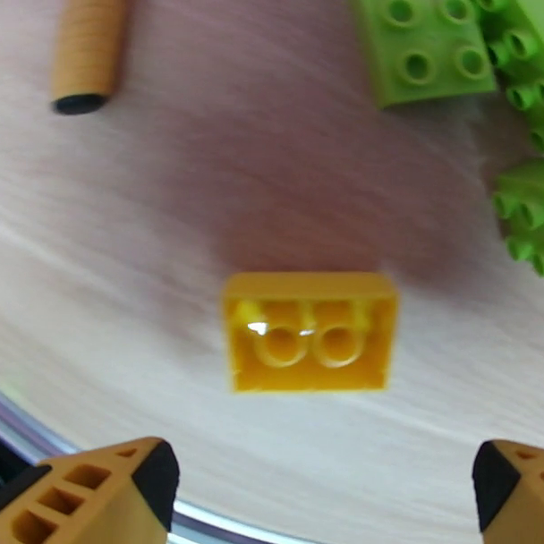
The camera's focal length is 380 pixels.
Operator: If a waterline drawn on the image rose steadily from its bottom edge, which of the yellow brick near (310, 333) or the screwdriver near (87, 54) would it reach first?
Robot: the yellow brick
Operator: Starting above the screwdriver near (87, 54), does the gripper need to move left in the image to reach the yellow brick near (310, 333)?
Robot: no
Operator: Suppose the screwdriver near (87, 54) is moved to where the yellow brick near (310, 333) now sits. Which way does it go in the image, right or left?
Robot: right
